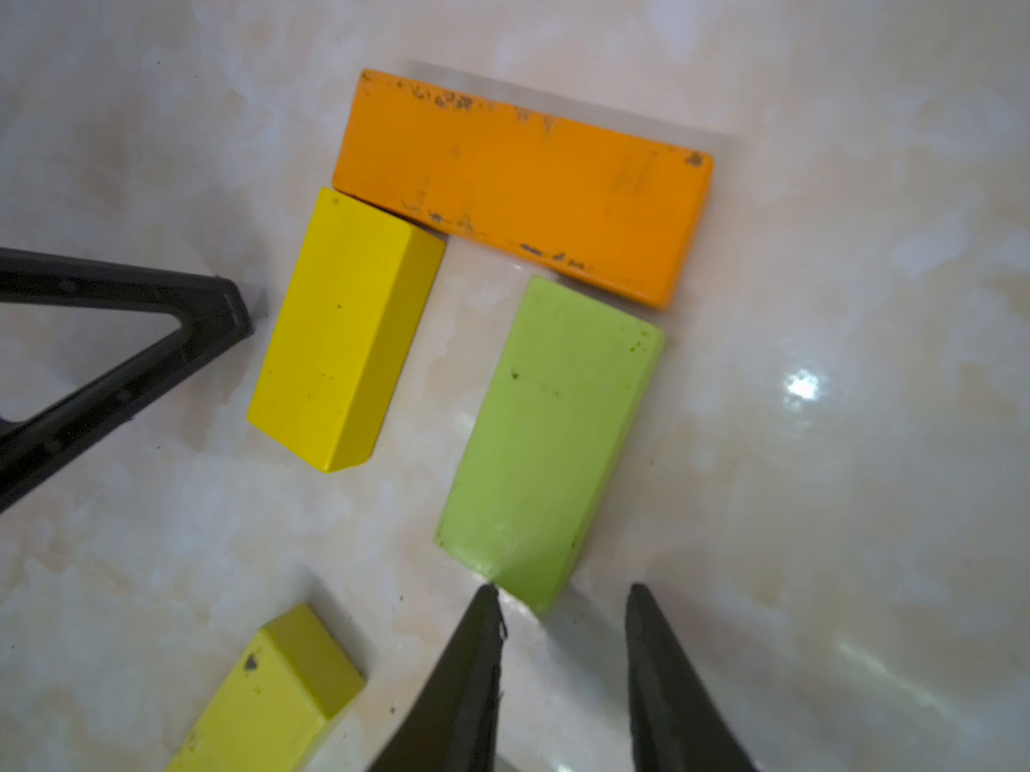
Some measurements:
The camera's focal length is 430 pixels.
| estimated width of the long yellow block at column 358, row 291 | 3 cm |
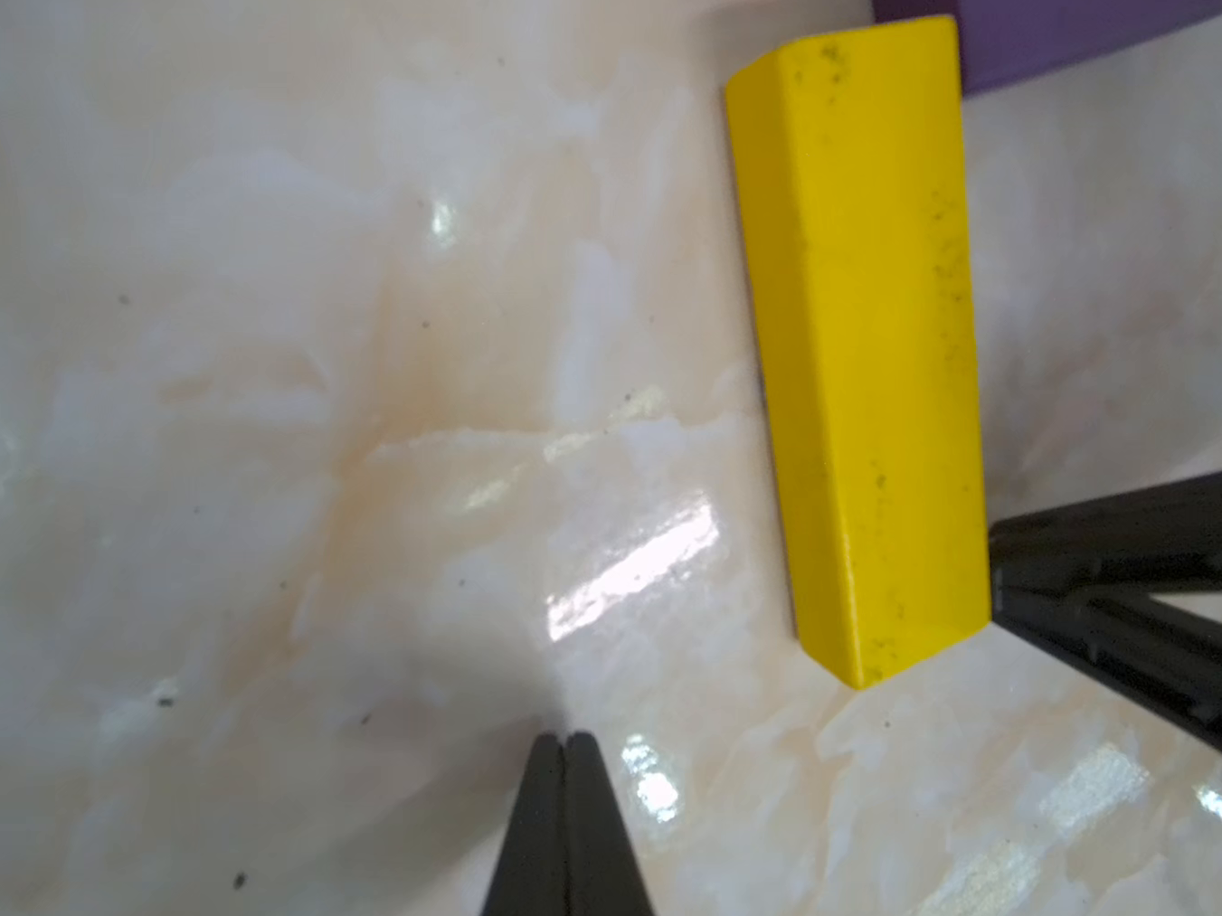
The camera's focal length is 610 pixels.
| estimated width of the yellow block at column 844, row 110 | 3 cm |
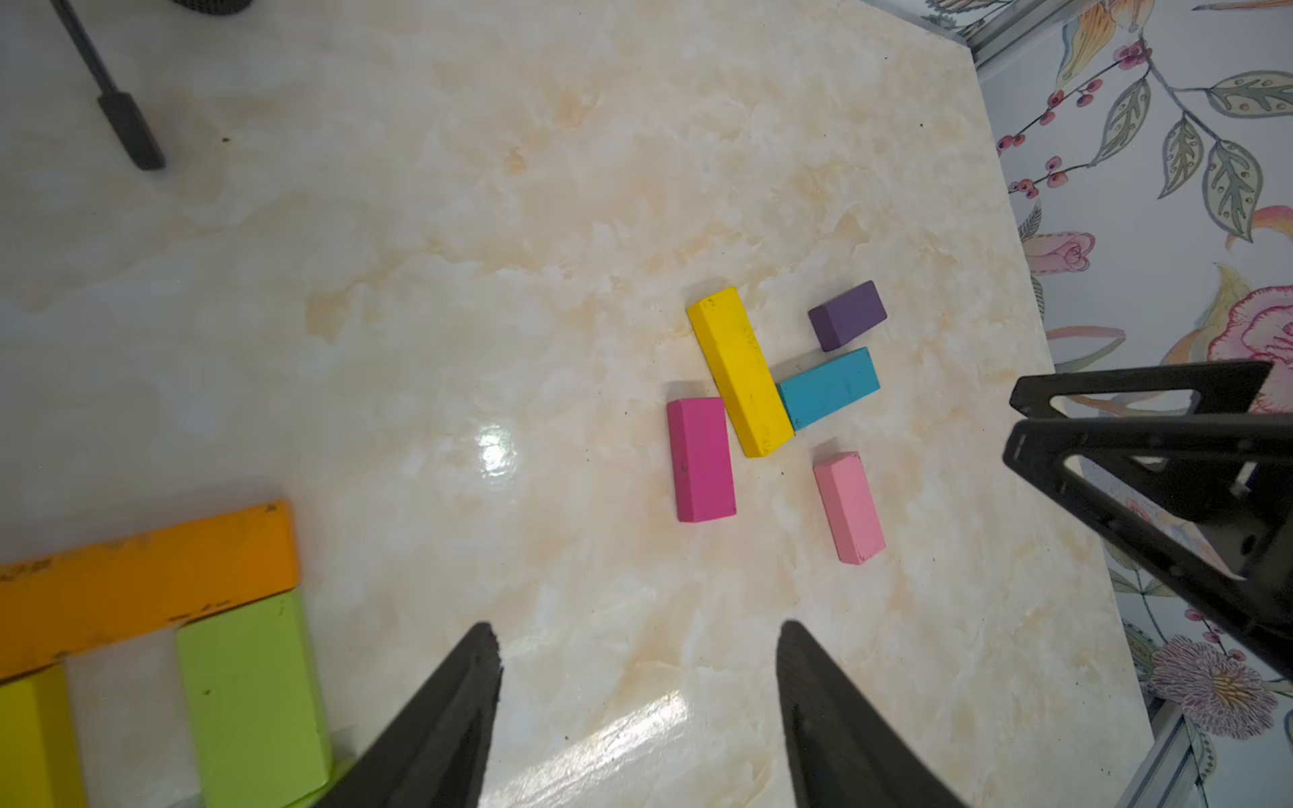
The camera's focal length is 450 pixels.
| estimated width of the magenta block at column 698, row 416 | 3 cm |
